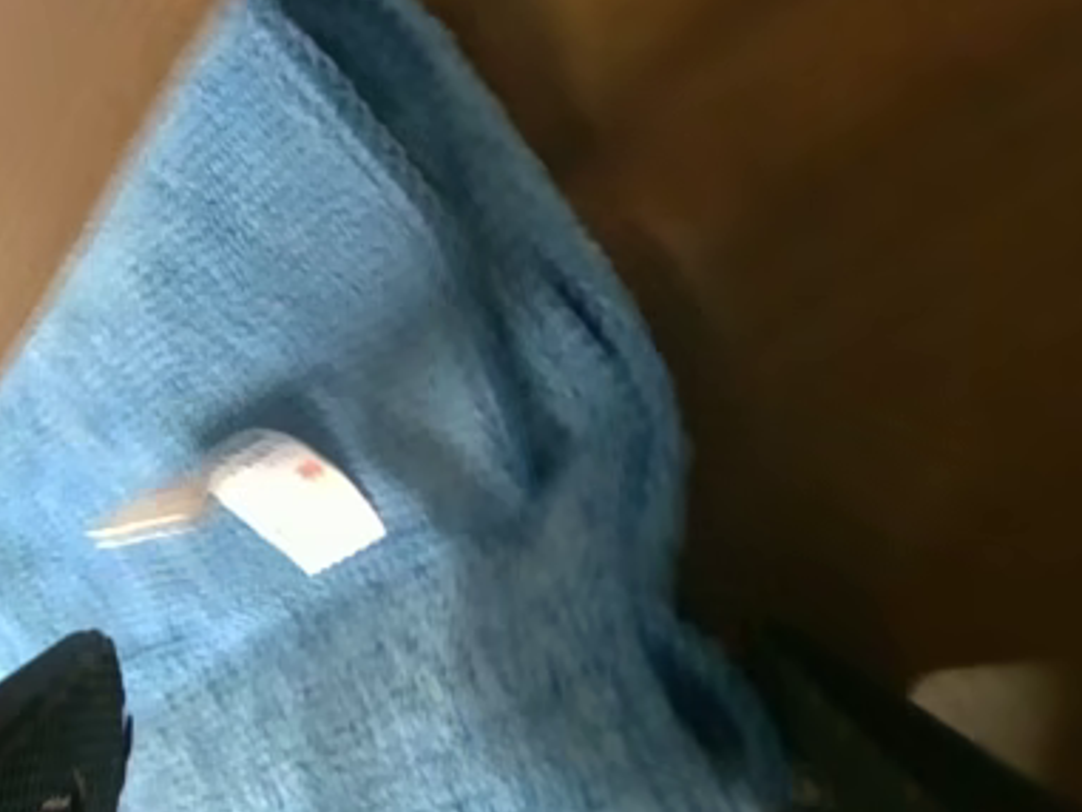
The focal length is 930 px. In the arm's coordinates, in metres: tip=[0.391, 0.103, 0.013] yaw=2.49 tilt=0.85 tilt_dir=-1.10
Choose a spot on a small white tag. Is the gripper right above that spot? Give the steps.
Small white tag: pixel (279, 486)
Where the gripper would land: (500, 661)
Error right in the image ≈ -0.037 m
Error up in the image ≈ 0.014 m
Image right, in the arm's axes = (cos(yaw), sin(yaw)) = (cos(2.49), sin(2.49)) = (-0.795, 0.606)
Image up, in the arm's axes = (-sin(yaw), cos(yaw)) = (-0.606, -0.795)
Move = error right · image right + error up · image up = -0.037 · (-0.795, 0.606) + 0.014 · (-0.606, -0.795) = (0.021, -0.034) m
Goal = tip + move = (0.391, 0.103) + (0.021, -0.034) = (0.412, 0.069) m
Distance to move = √(0.021² + (-0.034)²) = 0.040 m
Lined up (within 0.02 m)? 0.040 ≥ 0.02, so no
